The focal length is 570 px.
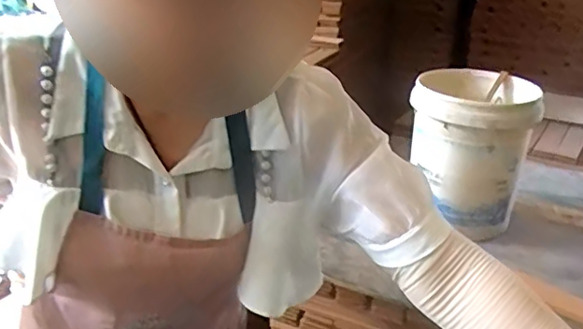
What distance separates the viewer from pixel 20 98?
0.550 metres

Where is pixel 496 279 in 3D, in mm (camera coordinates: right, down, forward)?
(198, 112, 548)

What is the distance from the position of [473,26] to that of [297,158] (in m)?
2.343

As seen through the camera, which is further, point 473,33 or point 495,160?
point 473,33

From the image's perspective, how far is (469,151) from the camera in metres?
1.330

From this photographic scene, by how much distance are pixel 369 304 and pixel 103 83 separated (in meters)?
0.888

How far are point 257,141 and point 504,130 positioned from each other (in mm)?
882

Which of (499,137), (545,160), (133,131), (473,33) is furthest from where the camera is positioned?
(473,33)

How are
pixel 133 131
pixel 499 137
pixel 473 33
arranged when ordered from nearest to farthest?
pixel 133 131, pixel 499 137, pixel 473 33

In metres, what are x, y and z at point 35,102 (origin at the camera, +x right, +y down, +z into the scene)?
(-0.250, -0.060, 0.552)

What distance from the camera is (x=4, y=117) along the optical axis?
56.8cm

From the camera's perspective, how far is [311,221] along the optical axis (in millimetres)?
626

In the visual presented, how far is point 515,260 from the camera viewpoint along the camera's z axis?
1.392 meters

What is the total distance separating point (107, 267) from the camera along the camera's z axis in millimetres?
596

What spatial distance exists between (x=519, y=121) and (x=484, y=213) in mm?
251

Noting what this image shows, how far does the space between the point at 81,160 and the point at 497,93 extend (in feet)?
3.980

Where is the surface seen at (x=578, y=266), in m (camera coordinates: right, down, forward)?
(0.688, 0.245, 1.357)

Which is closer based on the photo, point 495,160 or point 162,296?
point 162,296

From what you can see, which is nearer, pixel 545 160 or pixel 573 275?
pixel 573 275

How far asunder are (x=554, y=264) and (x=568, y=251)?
8.2 cm

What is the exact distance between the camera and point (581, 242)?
1462mm

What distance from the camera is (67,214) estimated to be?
1.890ft

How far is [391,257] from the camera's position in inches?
22.64
